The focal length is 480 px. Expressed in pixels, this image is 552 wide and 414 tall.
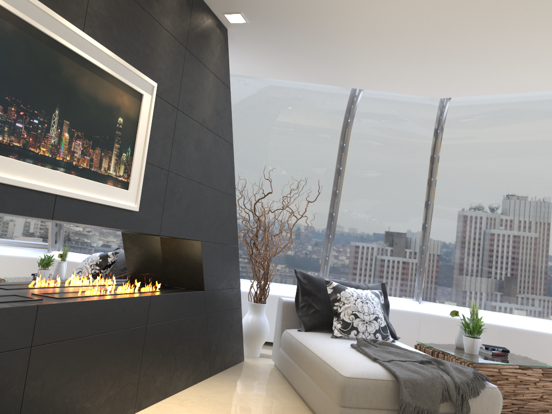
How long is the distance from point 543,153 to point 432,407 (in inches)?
146

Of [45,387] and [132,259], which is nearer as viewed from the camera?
[45,387]

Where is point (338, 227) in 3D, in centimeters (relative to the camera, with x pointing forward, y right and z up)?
(628, 83, -27)

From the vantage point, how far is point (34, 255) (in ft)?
8.76

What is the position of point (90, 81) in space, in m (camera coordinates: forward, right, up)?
(2.44, -0.95, 0.64)

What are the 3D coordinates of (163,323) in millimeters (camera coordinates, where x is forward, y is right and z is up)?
(3328, -786, -809)

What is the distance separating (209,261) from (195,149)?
38.1 inches

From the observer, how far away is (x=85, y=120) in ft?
7.97

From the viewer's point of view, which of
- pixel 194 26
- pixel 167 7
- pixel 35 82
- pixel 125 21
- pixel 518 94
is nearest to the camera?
pixel 35 82

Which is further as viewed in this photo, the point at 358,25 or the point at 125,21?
the point at 358,25

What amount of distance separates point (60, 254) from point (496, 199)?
4.93 metres

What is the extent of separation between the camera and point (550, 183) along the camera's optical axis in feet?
17.9

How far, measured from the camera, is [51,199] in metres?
2.26

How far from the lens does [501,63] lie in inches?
156

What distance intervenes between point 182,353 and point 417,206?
380cm

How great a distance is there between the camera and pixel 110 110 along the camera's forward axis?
8.54 ft

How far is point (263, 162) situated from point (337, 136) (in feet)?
3.28

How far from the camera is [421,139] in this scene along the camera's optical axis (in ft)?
19.8

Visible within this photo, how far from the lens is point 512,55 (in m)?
3.78

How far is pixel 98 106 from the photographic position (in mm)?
2510

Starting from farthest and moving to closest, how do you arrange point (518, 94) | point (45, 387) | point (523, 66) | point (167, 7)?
point (518, 94)
point (523, 66)
point (167, 7)
point (45, 387)

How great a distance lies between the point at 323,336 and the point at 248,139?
2807 mm

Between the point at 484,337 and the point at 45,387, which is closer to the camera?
the point at 45,387
